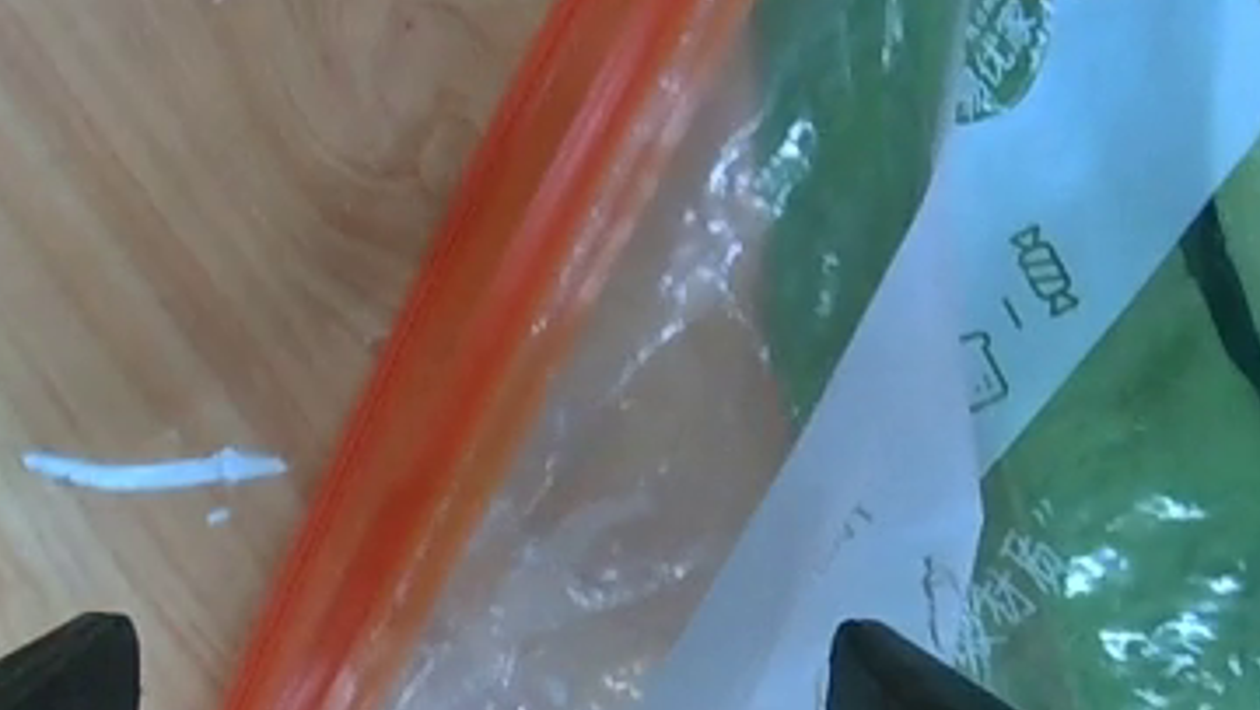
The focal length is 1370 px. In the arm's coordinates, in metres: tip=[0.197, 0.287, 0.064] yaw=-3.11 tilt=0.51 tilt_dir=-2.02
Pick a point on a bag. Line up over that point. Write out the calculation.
Bag: at (960, 250)
Spot straight below the gripper: (449, 590)
Offset right in the picture ≈ 0.061 m
Offset up in the picture ≈ 0.038 m
Picture right, in the arm's axes = (cos(yaw), sin(yaw)) = (cos(-3.11), sin(-3.11)) = (-1.000, -0.032)
Picture up, in the arm's axes = (-sin(yaw), cos(yaw)) = (0.032, -1.000)
Move = offset right × picture right + offset up × picture up = 0.061 × (-1.000, -0.032) + 0.038 × (0.032, -1.000) = (-0.060, -0.040) m
Goal = tip + move = (0.197, 0.287) + (-0.060, -0.040) = (0.137, 0.247) m
Length of the move = √((-0.060)² + (-0.040)²) = 0.072 m
Already lined up (within 0.02 m)? 0.072 ≥ 0.02, so no
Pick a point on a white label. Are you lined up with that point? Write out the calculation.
White label: at (1125, 68)
Spot straight below the gripper: (449, 590)
Offset right in the picture ≈ 0.079 m
Offset up in the picture ≈ 0.059 m
Picture right, in the arm's axes = (cos(yaw), sin(yaw)) = (cos(-3.11), sin(-3.11)) = (-1.000, -0.032)
Picture up, in the arm's axes = (-sin(yaw), cos(yaw)) = (0.032, -1.000)
Move = offset right × picture right + offset up × picture up = 0.079 × (-1.000, -0.032) + 0.059 × (0.032, -1.000) = (-0.077, -0.062) m
Goal = tip + move = (0.197, 0.287) + (-0.077, -0.062) = (0.120, 0.225) m
Length of the move = √((-0.077)² + (-0.062)²) = 0.099 m
Lined up (within 0.02 m)? 0.099 ≥ 0.02, so no
